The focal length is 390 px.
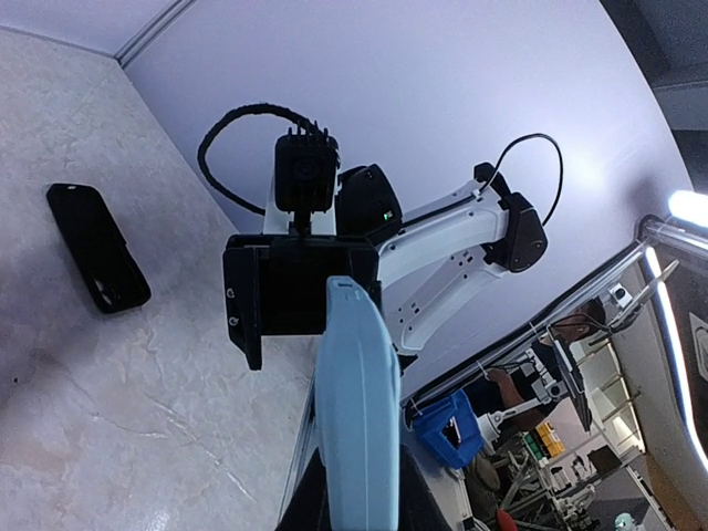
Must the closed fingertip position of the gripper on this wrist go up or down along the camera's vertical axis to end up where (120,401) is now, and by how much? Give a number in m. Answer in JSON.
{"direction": "down", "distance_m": 0.060}

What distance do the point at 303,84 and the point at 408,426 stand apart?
0.752 m

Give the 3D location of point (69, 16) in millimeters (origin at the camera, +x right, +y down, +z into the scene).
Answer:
(-482, -422, 437)

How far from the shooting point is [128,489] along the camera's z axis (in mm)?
221

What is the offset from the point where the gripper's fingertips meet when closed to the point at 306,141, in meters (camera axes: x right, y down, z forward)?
(-0.028, -0.119, 0.111)

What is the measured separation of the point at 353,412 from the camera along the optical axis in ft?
0.193

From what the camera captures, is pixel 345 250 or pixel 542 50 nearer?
pixel 345 250

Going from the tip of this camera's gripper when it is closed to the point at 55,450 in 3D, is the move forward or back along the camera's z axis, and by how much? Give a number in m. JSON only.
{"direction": "forward", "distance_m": 0.094}

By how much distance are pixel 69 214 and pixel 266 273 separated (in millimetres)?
242

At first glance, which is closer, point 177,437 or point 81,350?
point 81,350

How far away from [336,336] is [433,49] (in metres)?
0.755

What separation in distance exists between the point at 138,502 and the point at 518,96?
2.763ft

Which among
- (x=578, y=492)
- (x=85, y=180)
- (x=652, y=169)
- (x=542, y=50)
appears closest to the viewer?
(x=85, y=180)

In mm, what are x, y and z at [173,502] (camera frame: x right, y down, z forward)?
(-144, 187, 246)

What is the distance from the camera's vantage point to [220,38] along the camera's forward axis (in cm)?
67.3

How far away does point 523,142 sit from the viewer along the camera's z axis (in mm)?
707

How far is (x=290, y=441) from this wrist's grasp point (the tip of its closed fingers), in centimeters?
39.1

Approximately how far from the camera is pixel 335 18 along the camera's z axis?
0.658 m

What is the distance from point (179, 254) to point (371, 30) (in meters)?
0.544

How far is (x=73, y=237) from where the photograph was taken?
308 millimetres

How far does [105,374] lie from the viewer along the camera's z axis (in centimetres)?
27.1

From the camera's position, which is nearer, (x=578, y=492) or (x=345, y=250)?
(x=345, y=250)

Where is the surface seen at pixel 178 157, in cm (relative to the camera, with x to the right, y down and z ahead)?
(-31.9, -19.6, 63.9)

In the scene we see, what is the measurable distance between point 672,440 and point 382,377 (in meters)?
5.666

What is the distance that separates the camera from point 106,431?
23.7cm

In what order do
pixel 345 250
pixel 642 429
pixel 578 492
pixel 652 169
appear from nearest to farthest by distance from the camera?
pixel 345 250 → pixel 652 169 → pixel 578 492 → pixel 642 429

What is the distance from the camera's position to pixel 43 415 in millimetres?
195
